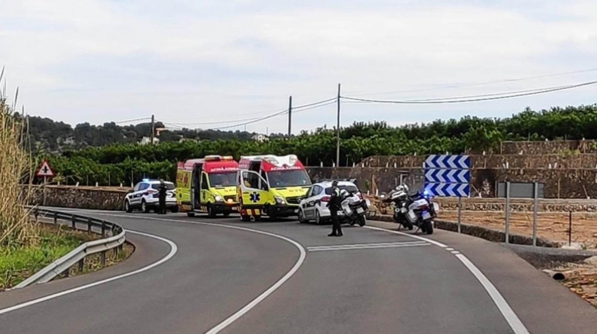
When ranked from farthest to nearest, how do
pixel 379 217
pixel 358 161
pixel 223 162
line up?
1. pixel 358 161
2. pixel 223 162
3. pixel 379 217

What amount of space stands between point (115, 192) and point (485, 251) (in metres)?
38.8

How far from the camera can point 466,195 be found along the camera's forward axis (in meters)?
27.9

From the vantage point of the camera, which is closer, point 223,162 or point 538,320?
point 538,320

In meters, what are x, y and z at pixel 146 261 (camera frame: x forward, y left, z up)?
(21.19, 3.57, -2.21)

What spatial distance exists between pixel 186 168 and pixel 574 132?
40773mm

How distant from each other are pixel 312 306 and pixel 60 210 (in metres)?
43.3

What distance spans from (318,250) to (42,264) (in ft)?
21.9

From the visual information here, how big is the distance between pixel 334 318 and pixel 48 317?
3636mm

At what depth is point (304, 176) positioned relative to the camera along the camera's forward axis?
123 feet

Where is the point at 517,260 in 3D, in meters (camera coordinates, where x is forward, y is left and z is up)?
(18.98, -4.60, -1.95)

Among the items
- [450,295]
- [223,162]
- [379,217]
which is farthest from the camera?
[223,162]

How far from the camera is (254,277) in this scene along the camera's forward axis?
1650 cm

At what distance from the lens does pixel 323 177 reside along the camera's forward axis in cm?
6100

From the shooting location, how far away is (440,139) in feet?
261

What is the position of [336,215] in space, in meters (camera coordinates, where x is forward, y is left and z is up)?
(27.28, -1.15, -1.45)

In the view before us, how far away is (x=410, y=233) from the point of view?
27.6 meters

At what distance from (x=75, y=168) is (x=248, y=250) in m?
58.9

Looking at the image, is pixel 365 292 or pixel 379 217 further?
pixel 379 217

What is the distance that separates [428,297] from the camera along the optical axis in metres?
13.3

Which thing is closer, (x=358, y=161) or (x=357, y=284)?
(x=357, y=284)

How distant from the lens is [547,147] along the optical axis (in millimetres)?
61781

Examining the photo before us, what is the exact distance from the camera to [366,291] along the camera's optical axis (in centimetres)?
1419
